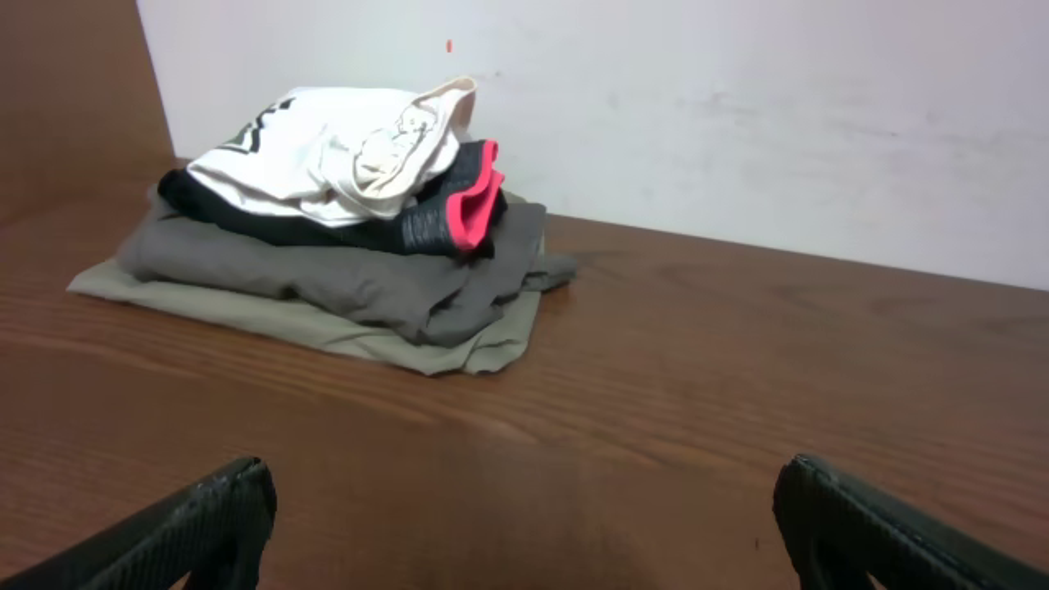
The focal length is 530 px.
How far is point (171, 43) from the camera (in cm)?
59.7
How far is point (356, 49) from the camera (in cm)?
57.0
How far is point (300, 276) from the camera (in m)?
0.360
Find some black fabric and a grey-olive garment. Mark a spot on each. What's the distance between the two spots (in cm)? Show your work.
Black fabric: pixel (410, 235), depth ≈ 37.3 cm
Grey-olive garment: pixel (435, 297), depth ≈ 34.6 cm
Offset across the image ≈ 4.9 cm
Depth offset = 37.3 - 34.6 = 2.7 cm
Straight-line distance = √(offset across the image² + depth offset²) = √(4.9² + 2.7²) = 5.6 cm
